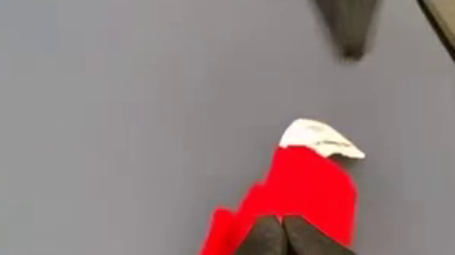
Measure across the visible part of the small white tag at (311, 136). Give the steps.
Real span ≈ 4.3 cm
Endpoints: (285, 130), (357, 147)
Span in pixels = √((357 − 285)² + (147 − 130)²) = 74 px
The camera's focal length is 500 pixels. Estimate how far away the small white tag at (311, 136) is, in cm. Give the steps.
Distance = focal length × real span / span in pixels = 500 × 4.3 / 74 = 29.1 cm
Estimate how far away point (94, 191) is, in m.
0.260
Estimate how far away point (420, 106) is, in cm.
31.1
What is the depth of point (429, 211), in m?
0.266
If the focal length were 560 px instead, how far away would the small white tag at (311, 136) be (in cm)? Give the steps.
Distance = focal length × real span / span in pixels = 560 × 4.3 / 74 = 32.5 cm
